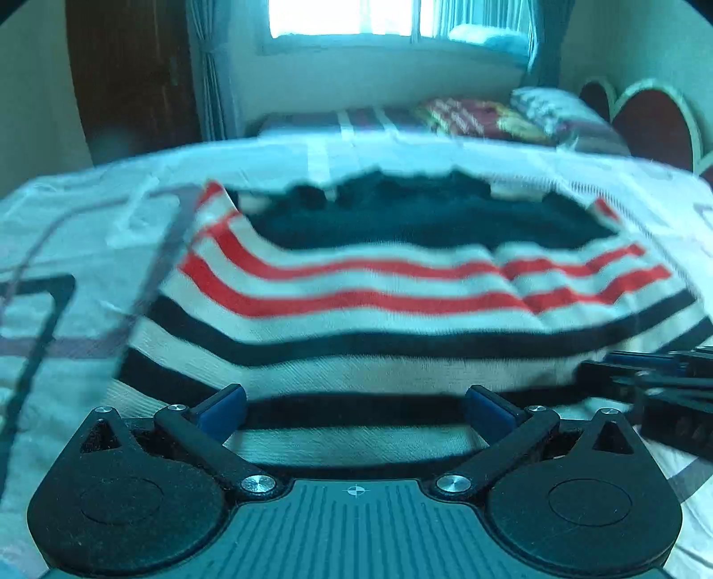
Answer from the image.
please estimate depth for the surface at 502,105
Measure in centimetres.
137.0 centimetres.
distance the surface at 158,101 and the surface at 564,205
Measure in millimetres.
2038 millimetres.
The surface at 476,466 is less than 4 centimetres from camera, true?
Nope.
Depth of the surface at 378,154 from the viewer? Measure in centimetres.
39.9 centimetres.
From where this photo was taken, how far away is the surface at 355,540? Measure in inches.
1.8 inches.
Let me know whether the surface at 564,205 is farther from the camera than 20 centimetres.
Yep.
